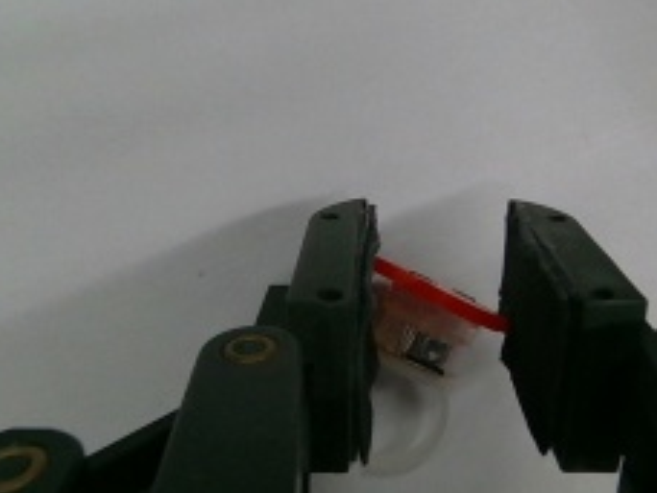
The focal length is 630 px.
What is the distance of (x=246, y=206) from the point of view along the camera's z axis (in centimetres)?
11.0

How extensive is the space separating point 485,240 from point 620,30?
0.06 metres

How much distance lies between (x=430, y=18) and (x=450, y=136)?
25 mm

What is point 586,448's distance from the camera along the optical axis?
0.224 ft

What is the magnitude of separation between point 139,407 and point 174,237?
0.03 m

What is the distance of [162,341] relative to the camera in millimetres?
103

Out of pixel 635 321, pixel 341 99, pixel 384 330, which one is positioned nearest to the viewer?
pixel 635 321

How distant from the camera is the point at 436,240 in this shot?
117mm

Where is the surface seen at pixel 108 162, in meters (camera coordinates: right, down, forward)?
(-0.036, -0.014, 0.107)

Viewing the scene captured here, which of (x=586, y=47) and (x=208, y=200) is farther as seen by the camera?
(x=586, y=47)

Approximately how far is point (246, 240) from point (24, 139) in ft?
0.12

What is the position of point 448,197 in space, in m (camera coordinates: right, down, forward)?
(0.023, -0.009, 0.119)

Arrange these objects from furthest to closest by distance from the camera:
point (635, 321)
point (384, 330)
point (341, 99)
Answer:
point (341, 99)
point (384, 330)
point (635, 321)

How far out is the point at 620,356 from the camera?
0.07 metres

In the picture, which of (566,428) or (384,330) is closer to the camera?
(566,428)

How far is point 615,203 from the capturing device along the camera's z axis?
127mm

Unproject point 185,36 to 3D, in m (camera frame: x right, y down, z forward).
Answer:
(-0.025, -0.037, 0.114)

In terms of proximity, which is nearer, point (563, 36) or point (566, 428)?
point (566, 428)

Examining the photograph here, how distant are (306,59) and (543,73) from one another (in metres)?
0.05

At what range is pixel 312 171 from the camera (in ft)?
0.38

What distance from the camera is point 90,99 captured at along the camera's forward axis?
0.11 m

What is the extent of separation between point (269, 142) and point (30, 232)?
0.04m

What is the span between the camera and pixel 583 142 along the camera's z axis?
12.8 centimetres
